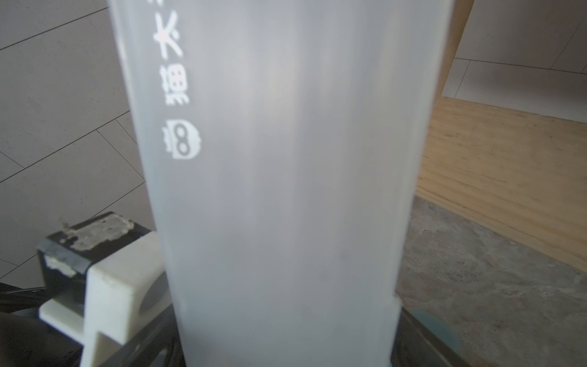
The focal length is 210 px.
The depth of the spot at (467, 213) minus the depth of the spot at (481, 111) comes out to -8 cm.
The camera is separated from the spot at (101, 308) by 8 cm.
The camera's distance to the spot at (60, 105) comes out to 36 cm.
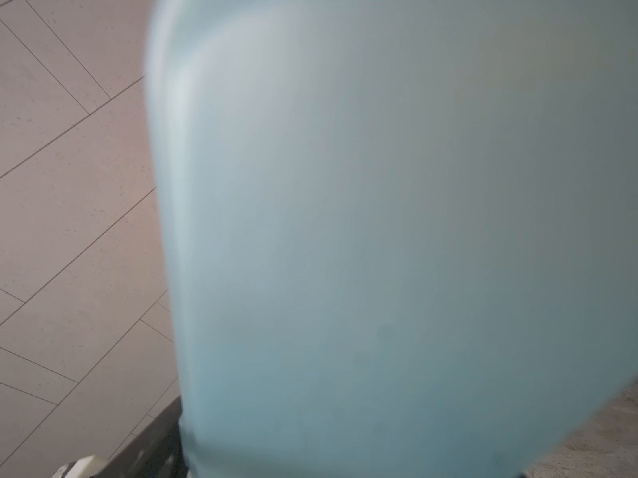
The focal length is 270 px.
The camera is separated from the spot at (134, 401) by 48 cm.
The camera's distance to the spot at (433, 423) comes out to 7 cm.
